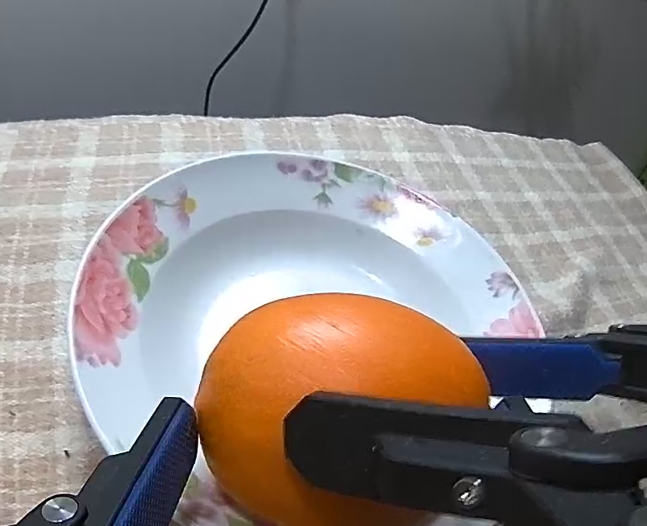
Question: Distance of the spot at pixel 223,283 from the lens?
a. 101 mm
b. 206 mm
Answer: b. 206 mm

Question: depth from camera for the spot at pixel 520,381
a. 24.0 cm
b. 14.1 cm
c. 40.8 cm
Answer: b. 14.1 cm

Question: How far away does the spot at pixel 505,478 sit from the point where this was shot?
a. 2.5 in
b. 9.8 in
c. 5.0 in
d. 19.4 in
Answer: a. 2.5 in

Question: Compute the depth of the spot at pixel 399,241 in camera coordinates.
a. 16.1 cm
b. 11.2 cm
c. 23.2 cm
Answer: c. 23.2 cm

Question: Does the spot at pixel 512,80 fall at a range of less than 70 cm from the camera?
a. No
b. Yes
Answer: b. Yes

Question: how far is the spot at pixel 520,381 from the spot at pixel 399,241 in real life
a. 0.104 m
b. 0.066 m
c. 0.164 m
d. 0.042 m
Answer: a. 0.104 m

